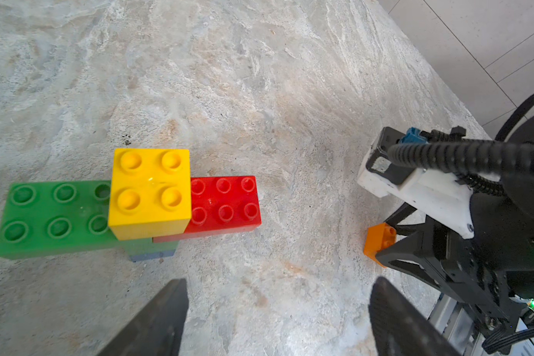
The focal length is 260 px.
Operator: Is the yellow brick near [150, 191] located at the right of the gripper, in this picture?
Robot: no
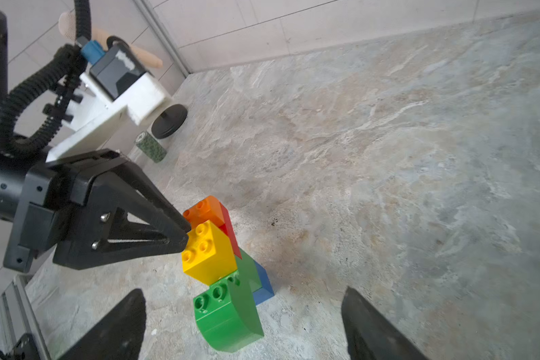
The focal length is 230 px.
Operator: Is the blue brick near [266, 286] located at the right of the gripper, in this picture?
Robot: yes
